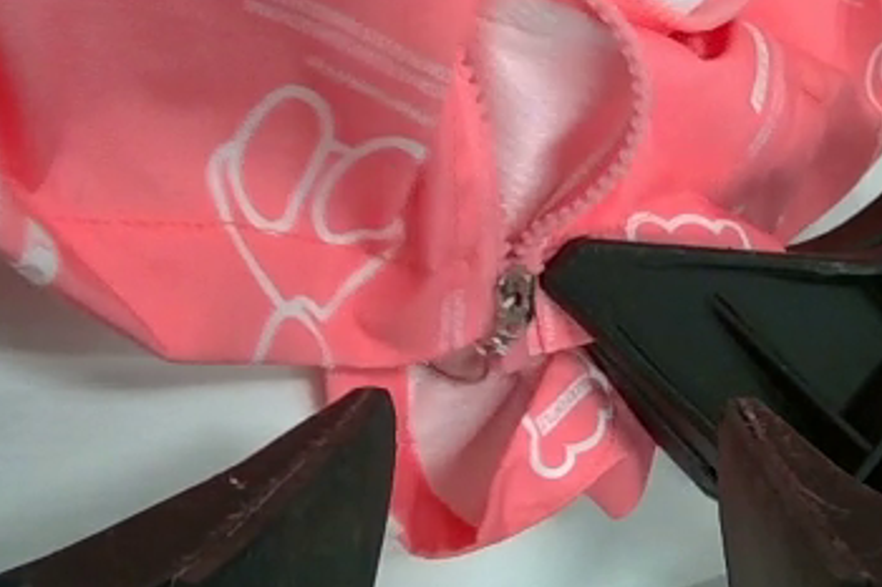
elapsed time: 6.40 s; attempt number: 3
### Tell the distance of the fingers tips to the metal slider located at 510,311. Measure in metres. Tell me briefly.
roughly 0.049 m

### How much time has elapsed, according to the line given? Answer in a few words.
6.40 s

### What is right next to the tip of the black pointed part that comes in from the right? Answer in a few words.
The metal zipper slider

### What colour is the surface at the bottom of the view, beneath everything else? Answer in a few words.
White or pale grey

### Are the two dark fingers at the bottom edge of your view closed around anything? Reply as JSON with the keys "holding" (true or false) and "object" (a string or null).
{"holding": false, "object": null}

